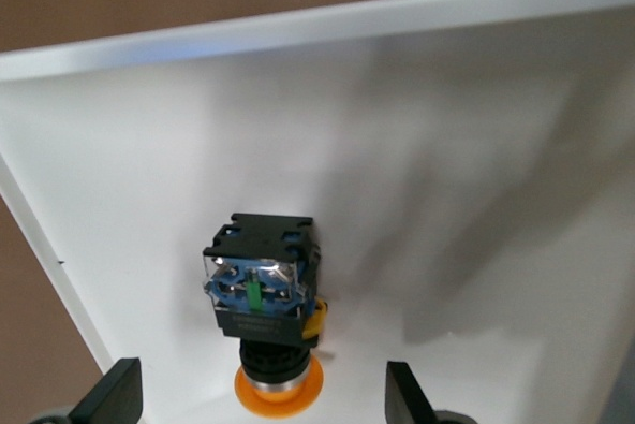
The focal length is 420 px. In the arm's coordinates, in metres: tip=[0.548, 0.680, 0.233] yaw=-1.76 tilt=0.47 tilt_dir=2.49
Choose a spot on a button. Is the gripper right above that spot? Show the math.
Button: pixel (266, 304)
Going straight down, the gripper lands at: (275, 342)
Offset right in the picture ≈ -0.004 m
Offset up in the picture ≈ 0.021 m
Picture right, in the arm's axes = (cos(yaw), sin(yaw)) = (cos(-1.76), sin(-1.76)) = (-0.188, -0.982)
Picture up, in the arm's axes = (-sin(yaw), cos(yaw)) = (0.982, -0.188)
Move = offset right · picture right + offset up · picture up = -0.004 · (-0.188, -0.982) + 0.021 · (0.982, -0.188) = (0.021, 0.000) m
New position = tip + move = (0.548, 0.680) + (0.021, 0.000) = (0.569, 0.680) m
Distance to move = √(0.021² + 0.000²) = 0.021 m
Lined up (within 0.02 m)? 0.021 ≥ 0.02, so no
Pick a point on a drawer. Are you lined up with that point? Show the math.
Drawer: pixel (109, 163)
Going straight down, the gripper lands at: (275, 342)
Offset right in the picture ≈ -0.079 m
Offset up in the picture ≈ 0.064 m
Picture right, in the arm's axes = (cos(yaw), sin(yaw)) = (cos(-1.76), sin(-1.76)) = (-0.188, -0.982)
Picture up, in the arm's axes = (-sin(yaw), cos(yaw)) = (0.982, -0.188)
Move = offset right · picture right + offset up · picture up = -0.079 · (-0.188, -0.982) + 0.064 · (0.982, -0.188) = (0.078, 0.066) m
New position = tip + move = (0.548, 0.680) + (0.078, 0.066) = (0.626, 0.746) m
Distance to move = √(0.078² + 0.066²) = 0.102 m
Lined up (within 0.02 m)? 0.102 ≥ 0.02, so no
